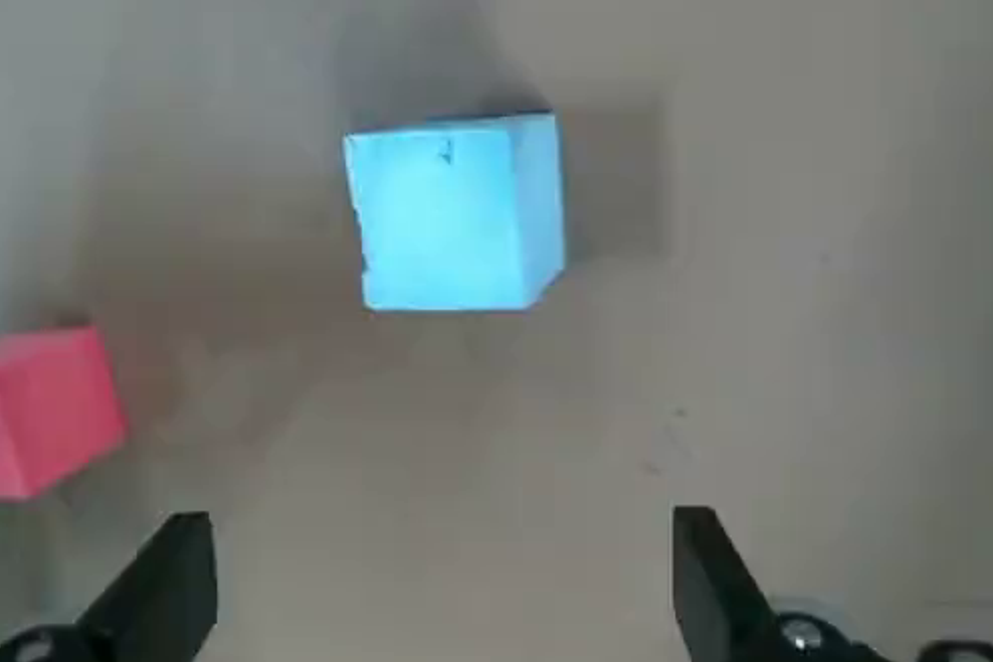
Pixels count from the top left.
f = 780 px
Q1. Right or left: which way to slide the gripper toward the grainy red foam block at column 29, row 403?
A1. Looks like left.

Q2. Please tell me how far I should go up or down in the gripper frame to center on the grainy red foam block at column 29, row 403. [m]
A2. It's 0.041 metres down in the gripper's frame.

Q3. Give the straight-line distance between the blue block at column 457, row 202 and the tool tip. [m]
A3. About 0.121 metres from the blue block at column 457, row 202.

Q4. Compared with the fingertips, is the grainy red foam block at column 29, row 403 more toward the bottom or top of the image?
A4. The grainy red foam block at column 29, row 403 is nearer the top of the image than the fingertips.

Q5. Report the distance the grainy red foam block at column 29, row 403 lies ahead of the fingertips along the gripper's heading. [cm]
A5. About 19.0 centimetres, forward only.

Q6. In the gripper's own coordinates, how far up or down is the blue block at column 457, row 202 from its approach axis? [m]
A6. Shift 0.055 metres up.

